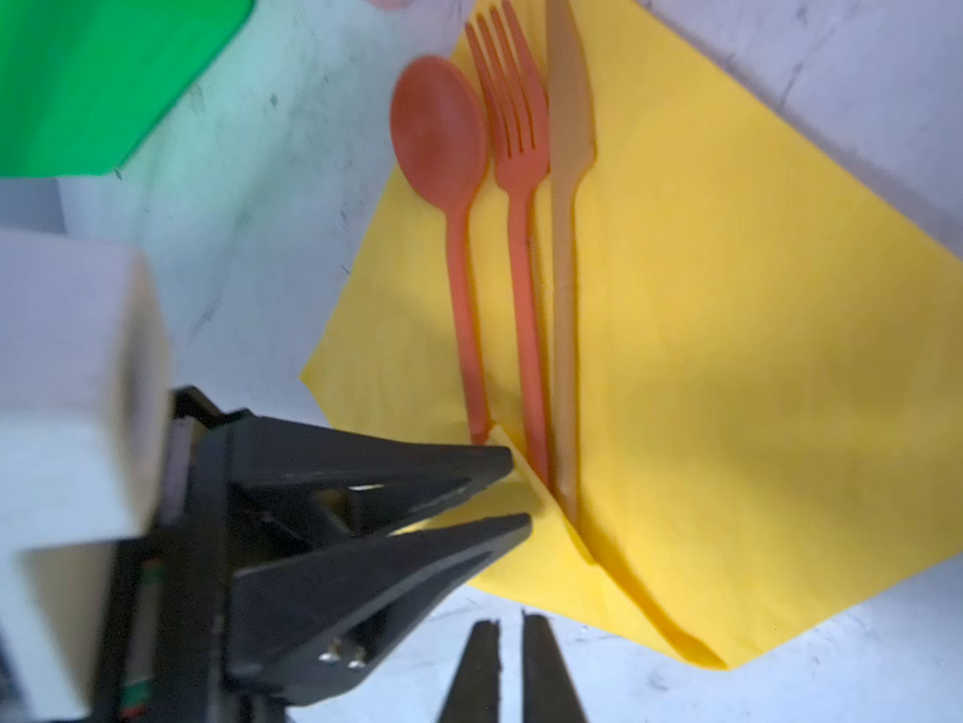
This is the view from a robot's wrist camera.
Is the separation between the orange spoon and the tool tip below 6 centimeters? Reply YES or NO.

NO.

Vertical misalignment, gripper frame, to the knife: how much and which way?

Seen from the wrist camera, the knife sits off the gripper axis vertically, at 8.5 centimeters up.

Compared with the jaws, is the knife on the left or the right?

The side of the gripper that the knife is on is the right.

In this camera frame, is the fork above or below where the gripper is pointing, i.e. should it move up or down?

Seen from the hand camera, aiming at the fork calls for a shift up.

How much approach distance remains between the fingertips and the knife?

Ignoring sideways offset, the knife is ahead of the fingertips along the gripper's pointing direction by 8.8 centimeters.

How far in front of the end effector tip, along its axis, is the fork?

Only counting the approach direction, the fork is forward of the fingertip plane by 10.4 centimeters.

